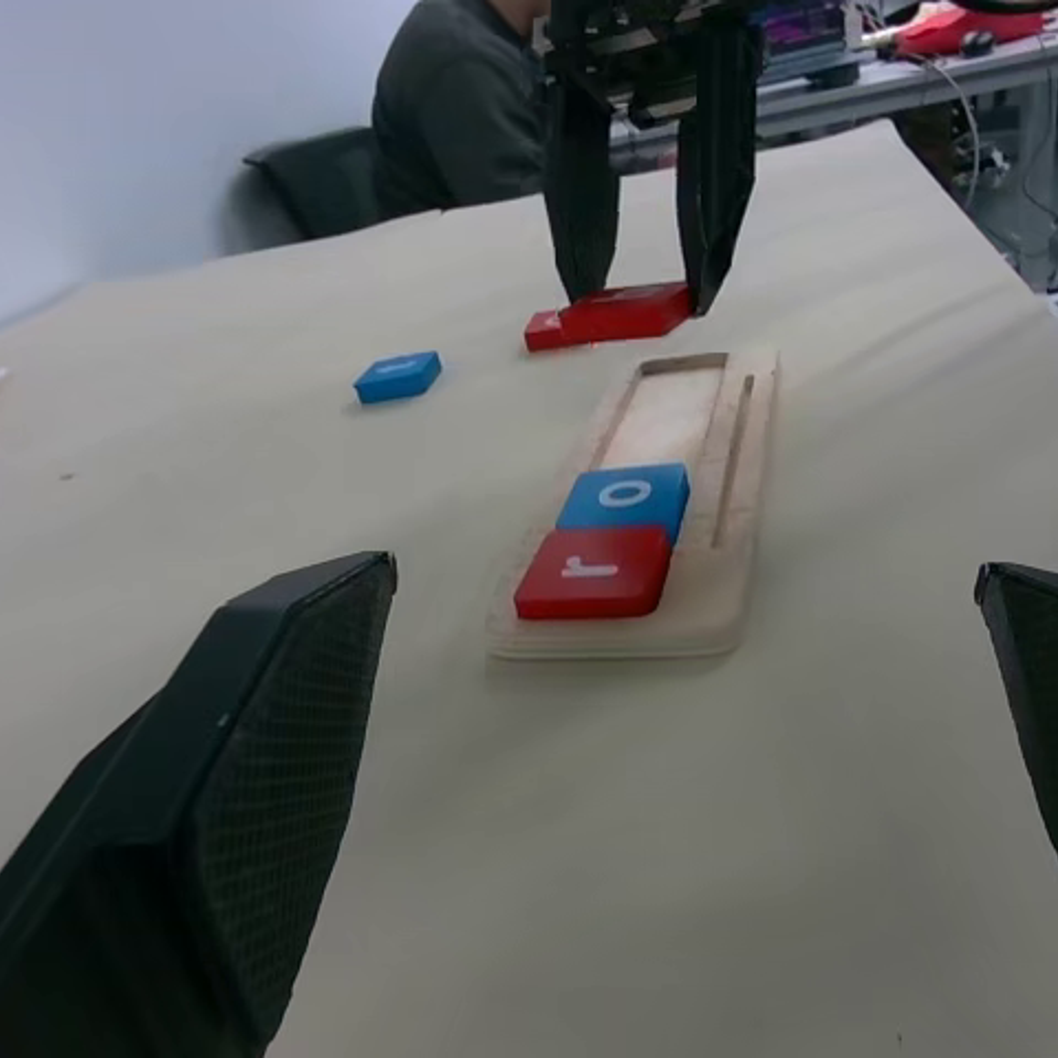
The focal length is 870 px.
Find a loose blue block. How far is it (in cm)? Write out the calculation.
Position in the image: (395, 375)
Edges: (353, 387), (442, 369)
Apparent span = √((442 − 353)² + (387 − 369)²) = 91 px
True span ≈ 3.9 cm
Distance from the camera = focal length × true span / apparent span = 870 × 3.9 / 91 = 37.3 cm
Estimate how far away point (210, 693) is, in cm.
6.6
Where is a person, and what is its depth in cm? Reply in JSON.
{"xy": [463, 100], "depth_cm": 99.3}
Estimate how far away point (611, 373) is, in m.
0.341
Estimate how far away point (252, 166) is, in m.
1.001
